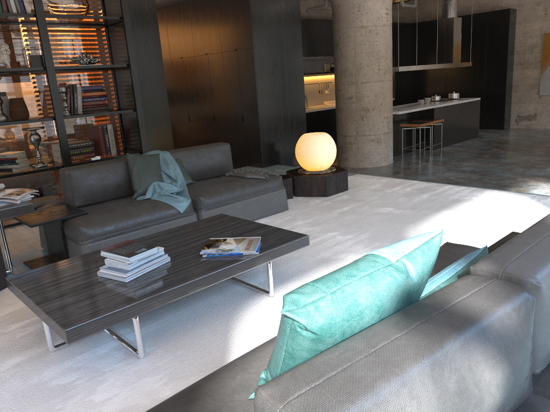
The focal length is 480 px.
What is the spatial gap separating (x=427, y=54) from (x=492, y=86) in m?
2.11

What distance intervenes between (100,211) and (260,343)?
1925 millimetres

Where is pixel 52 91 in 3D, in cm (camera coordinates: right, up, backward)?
(-230, 119, -493)

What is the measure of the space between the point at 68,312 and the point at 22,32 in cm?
428

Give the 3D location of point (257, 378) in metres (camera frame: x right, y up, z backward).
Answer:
(-0.05, -0.52, -1.45)

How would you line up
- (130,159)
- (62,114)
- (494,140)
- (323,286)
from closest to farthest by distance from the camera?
1. (323,286)
2. (130,159)
3. (62,114)
4. (494,140)

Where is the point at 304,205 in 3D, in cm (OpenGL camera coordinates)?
(30, 1, -486)

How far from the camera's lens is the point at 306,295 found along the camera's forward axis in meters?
1.12

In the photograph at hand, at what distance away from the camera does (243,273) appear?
10.6ft

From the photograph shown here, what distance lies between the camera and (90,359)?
231 centimetres

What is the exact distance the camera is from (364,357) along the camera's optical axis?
3.32 feet

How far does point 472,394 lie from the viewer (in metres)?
1.06

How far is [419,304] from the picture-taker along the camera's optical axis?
123cm

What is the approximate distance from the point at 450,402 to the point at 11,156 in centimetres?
506

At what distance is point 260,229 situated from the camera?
3.13 m

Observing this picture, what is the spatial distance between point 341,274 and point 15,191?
297cm

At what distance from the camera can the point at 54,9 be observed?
202 inches

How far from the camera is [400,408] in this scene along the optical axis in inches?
36.6

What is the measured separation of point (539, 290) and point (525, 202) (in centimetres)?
345

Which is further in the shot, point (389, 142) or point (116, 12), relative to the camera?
point (389, 142)

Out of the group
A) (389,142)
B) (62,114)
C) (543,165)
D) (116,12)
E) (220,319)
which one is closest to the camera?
(220,319)

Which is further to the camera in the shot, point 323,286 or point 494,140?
point 494,140

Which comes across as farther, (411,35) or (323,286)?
(411,35)
